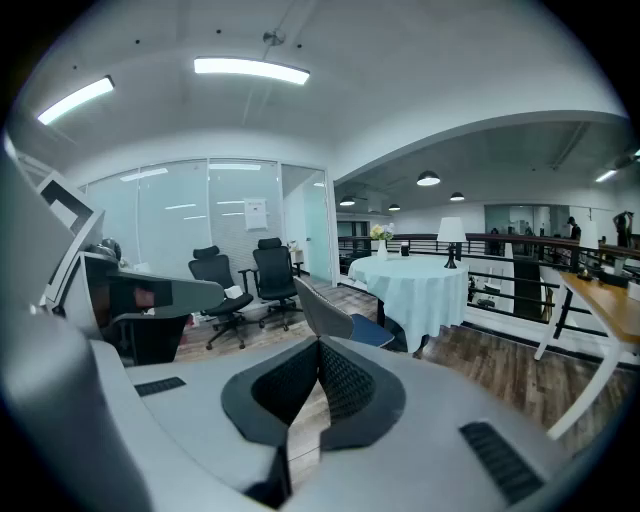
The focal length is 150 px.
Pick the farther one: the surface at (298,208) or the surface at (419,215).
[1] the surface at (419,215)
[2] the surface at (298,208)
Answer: [1] the surface at (419,215)
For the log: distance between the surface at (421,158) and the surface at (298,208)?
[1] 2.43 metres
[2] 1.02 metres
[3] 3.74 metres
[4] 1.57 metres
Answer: [3] 3.74 metres
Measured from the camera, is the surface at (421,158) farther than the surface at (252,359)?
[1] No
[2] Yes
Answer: [2] Yes
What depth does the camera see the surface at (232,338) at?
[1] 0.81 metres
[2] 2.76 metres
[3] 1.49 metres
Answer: [3] 1.49 metres
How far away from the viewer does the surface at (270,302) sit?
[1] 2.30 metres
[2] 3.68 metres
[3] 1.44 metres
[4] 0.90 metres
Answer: [1] 2.30 metres
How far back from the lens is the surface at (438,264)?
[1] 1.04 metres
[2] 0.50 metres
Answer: [1] 1.04 metres
